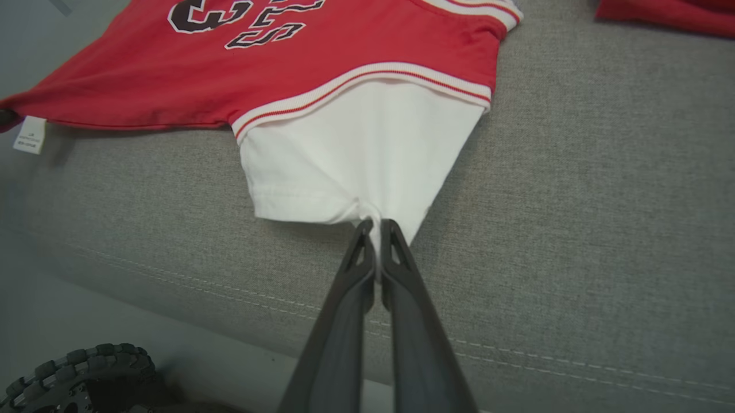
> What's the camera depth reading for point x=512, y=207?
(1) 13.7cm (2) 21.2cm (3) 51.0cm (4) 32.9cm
1
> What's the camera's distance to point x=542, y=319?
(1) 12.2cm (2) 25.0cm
1
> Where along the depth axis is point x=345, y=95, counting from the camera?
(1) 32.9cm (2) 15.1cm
2
